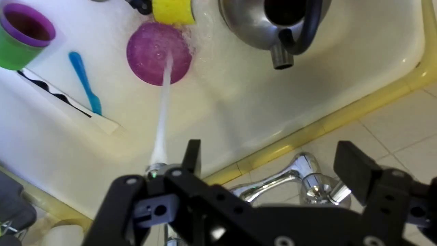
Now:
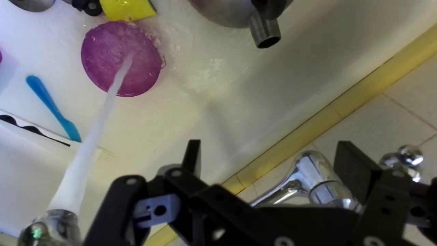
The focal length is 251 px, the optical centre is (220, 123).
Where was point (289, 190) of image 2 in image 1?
[289, 175]
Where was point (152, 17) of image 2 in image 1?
[191, 24]
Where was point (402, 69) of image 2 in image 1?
[374, 104]
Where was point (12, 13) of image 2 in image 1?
out of view
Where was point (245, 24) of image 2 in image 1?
[268, 48]
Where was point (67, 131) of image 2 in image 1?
[92, 104]
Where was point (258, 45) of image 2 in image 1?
[275, 67]
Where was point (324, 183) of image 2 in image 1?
[313, 175]
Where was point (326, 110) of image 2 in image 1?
[315, 124]
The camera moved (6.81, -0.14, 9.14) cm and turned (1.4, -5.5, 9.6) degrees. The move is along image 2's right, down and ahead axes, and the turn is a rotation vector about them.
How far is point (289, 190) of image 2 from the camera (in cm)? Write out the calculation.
Same point in image 1: (289, 175)
Lens distortion: small
Corrected for the turn = (289, 175) rotated by (-1.4, 5.5, -9.6) degrees = (325, 168)
Parallax in x = 325 - 289 = 36 px
Pixels from centre = 325 - 220 = 105 px
Depth = (focal length · move right - pixels from centre · move ahead) / parallax = (251 · 6.81 - 105 · 9.14) / 36 = (1709.31 - 959.7) / 36 = 749.61 / 36 = 20.8 cm
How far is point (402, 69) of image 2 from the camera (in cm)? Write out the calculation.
Same point in image 1: (374, 104)
Lens distortion: small
Corrected for the turn = (374, 104) rotated by (-1.4, 5.5, -9.6) degrees = (403, 80)
Parallax in y = 80 - 69 = 11 px
Pixels from centre = 80 - 123 = -43 px
Depth = (focal length · move down - pixels from centre · move ahead) / parallax = (251 · (-0.14) - (-43) · 9.14) / 11 = (-35.14 - (-393.02)) / 11 = 357.88 / 11 = 32.5 cm
